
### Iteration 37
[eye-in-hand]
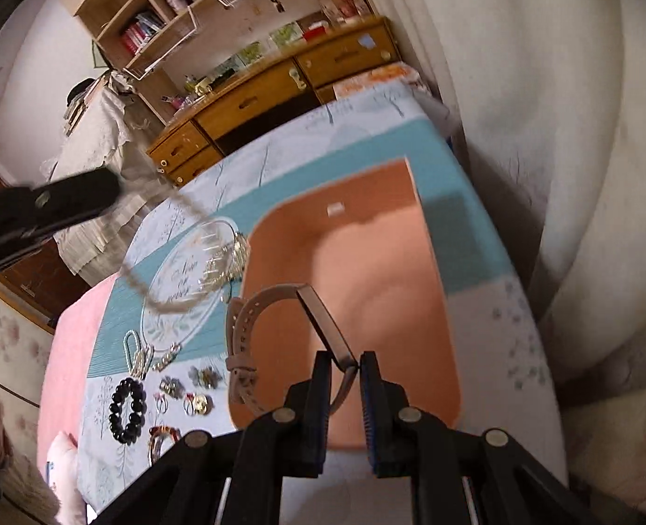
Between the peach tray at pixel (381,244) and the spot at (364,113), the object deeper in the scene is the spot at (364,113).
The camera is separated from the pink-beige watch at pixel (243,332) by 13.1 cm.

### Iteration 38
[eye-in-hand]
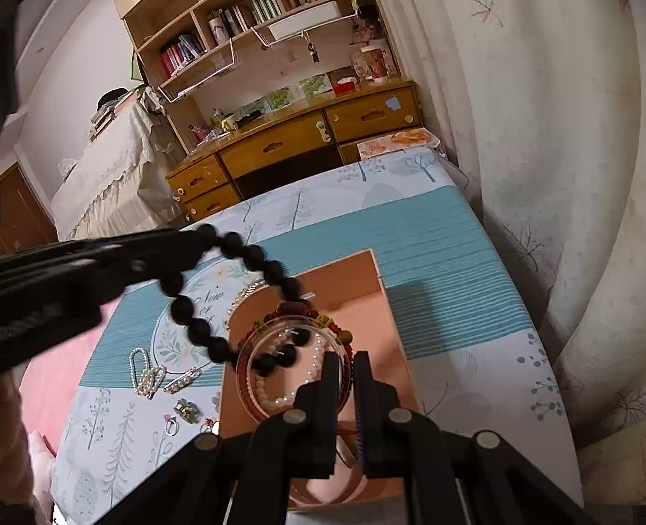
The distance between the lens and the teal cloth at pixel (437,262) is 25.1 cm.
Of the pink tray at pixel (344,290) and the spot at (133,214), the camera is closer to the pink tray at pixel (344,290).
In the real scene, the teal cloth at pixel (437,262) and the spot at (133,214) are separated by 153.0 cm, point to point.

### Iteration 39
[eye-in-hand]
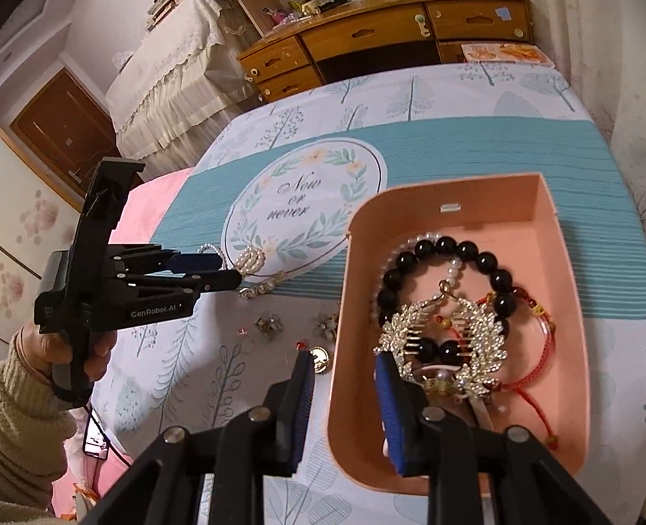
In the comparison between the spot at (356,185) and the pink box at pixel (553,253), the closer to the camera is the pink box at pixel (553,253).

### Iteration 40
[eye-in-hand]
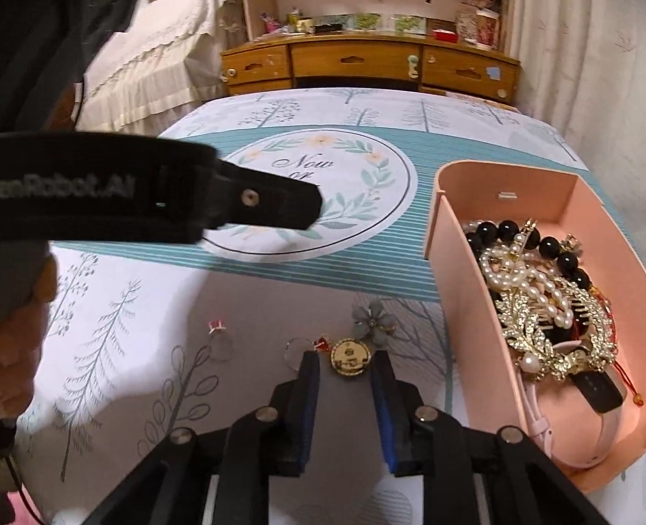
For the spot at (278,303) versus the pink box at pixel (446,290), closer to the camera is the pink box at pixel (446,290).
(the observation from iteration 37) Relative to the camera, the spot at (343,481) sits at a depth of 13.0 cm.
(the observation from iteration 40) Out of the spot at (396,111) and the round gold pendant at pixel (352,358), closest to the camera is the round gold pendant at pixel (352,358).
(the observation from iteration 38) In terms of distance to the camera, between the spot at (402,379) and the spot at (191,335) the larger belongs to the spot at (402,379).
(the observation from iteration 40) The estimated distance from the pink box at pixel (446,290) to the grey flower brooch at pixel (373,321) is 4.0 cm.
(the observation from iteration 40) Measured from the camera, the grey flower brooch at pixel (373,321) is 13.9 cm away.
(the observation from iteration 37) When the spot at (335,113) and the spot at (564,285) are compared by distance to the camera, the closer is the spot at (564,285).
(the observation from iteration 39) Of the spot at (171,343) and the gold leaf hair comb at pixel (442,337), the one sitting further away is the spot at (171,343).
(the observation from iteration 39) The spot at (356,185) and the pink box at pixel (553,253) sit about 18.7 cm from each other.
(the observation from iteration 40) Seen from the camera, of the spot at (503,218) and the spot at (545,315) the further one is the spot at (503,218).
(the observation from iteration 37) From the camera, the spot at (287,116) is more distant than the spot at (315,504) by 89.5 cm.
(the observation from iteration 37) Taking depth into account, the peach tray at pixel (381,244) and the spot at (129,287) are 47.0 cm apart.
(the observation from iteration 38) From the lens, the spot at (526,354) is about 15.3 cm away.
